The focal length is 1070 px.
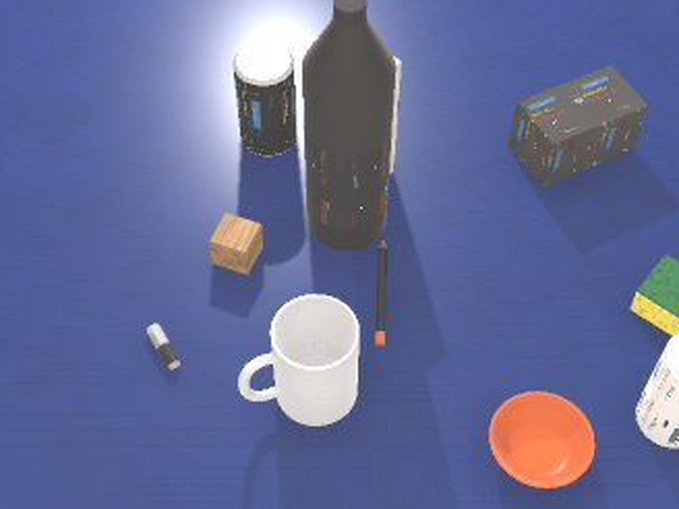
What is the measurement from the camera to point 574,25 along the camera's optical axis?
4.509 ft

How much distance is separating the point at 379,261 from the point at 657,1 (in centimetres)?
57.6

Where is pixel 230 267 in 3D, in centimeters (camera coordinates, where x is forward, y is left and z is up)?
(114.4, 11.5, -1.4)

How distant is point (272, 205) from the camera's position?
1198mm

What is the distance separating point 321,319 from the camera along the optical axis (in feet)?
3.367

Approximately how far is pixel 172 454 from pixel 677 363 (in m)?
0.477

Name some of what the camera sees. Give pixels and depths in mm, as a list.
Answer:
- block (237, 243): 1117 mm
- bowl (541, 439): 1025 mm
- bottle (348, 127): 1002 mm

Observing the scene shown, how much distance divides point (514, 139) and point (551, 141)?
0.270ft

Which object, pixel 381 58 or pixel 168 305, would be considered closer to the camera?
pixel 381 58

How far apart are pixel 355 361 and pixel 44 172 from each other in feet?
1.516

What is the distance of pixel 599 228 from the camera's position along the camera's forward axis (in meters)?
1.181

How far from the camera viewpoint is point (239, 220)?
1134mm

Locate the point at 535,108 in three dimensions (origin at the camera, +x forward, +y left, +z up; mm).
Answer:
(1185, -219, 163)

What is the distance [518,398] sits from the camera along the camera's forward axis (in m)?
1.025

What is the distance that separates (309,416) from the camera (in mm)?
1024

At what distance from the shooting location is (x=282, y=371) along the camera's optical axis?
0.977m
